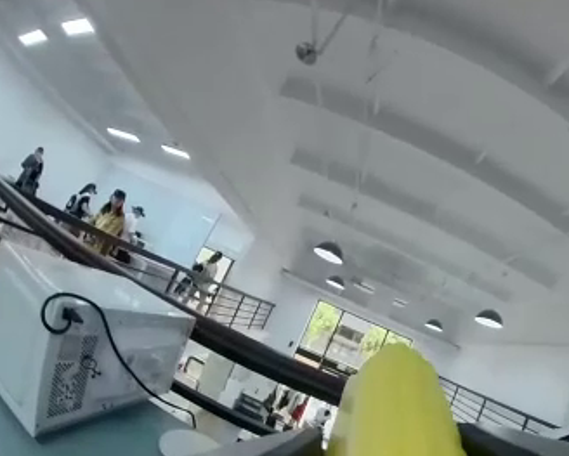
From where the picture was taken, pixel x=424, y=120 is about 2.8 meters away.
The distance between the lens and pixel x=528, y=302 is 3.7 meters.
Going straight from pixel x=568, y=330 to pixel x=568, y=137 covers 3.5 meters.
